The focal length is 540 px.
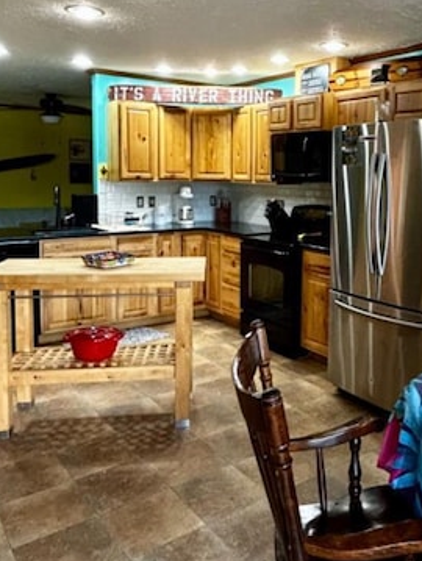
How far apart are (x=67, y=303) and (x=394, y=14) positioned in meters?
3.62

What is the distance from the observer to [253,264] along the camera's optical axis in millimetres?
4852

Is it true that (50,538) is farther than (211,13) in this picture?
No

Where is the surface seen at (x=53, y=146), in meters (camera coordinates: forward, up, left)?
(9.22, 2.30, 2.49)

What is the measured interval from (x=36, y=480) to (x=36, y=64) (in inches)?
156

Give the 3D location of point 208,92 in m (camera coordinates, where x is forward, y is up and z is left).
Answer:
(5.27, 1.91, 0.00)

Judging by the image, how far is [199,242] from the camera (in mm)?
5636

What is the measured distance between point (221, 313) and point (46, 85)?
140 inches

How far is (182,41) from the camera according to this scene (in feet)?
13.1

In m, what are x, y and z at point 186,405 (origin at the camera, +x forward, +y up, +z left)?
(3.32, -0.69, 0.10)

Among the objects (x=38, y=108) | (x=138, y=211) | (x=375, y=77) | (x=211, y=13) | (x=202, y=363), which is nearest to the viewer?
(x=211, y=13)

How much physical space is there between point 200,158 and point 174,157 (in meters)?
0.29

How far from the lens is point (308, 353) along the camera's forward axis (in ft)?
14.6

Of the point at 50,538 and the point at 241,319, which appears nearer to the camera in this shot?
the point at 50,538

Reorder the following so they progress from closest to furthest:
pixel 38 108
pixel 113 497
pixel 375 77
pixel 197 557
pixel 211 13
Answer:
pixel 197 557 < pixel 113 497 < pixel 211 13 < pixel 375 77 < pixel 38 108

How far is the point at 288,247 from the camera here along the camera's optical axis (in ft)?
14.3

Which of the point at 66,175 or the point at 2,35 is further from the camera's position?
the point at 66,175

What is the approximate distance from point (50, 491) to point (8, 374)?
0.76m

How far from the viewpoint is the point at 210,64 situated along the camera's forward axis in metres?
4.88

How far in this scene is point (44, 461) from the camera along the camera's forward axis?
10.1 feet

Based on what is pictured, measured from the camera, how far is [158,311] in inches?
216

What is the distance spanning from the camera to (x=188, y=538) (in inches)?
94.0

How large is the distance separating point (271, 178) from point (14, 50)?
2437 millimetres
